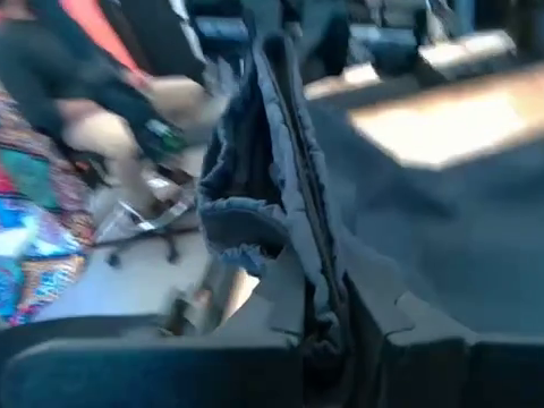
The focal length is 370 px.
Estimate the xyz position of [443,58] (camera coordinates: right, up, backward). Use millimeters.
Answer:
(246, 208, -512)

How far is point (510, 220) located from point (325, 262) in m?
0.238

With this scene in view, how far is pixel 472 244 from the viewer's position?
25.2 centimetres

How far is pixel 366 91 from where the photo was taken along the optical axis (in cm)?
52.2

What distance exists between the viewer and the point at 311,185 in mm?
95

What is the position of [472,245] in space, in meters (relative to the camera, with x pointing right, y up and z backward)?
(0.141, -0.029, -0.252)

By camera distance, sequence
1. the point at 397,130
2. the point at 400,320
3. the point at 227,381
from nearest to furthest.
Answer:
1. the point at 227,381
2. the point at 400,320
3. the point at 397,130

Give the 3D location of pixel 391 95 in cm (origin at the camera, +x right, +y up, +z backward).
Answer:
(16.8, 15.2, -50.7)

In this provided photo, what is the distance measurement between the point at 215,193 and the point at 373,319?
78 millimetres

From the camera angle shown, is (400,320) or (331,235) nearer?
(400,320)

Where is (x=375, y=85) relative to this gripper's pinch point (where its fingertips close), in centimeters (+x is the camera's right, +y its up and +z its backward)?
(13.6, 19.0, -41.4)

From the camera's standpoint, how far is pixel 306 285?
0.251ft

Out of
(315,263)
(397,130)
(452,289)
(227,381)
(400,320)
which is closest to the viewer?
(227,381)

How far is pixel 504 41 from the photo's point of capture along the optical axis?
0.489m

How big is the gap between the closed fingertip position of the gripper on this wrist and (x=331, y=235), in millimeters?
22

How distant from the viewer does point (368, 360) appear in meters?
0.071

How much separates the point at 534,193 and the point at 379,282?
0.263m

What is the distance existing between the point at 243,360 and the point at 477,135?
40.9 cm

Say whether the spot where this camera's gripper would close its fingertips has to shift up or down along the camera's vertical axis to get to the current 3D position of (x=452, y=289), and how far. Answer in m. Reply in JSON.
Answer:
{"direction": "down", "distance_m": 0.037}

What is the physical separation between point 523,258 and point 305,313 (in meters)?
0.234

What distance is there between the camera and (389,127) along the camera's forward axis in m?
0.439

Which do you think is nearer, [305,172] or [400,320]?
[400,320]

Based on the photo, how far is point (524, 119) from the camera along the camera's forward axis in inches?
14.42

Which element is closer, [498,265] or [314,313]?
[314,313]

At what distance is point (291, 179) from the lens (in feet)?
0.312

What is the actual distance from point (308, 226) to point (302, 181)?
0.012 meters

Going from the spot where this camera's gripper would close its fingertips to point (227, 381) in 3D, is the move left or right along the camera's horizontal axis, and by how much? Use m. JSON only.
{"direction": "left", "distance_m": 0.019}
